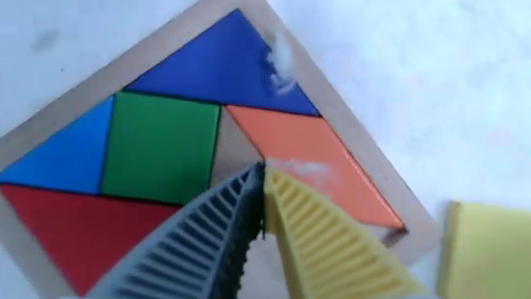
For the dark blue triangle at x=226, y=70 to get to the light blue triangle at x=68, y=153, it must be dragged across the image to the left.
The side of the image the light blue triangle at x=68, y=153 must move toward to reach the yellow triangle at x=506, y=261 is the right.
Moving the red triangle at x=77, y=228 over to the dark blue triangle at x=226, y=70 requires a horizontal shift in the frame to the right.
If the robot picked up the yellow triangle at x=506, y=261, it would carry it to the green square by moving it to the left in the frame.
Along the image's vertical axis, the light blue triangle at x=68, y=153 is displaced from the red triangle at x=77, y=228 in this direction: up.
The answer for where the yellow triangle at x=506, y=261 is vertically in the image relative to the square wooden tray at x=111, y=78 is down.
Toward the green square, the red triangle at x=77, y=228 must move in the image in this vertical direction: up.
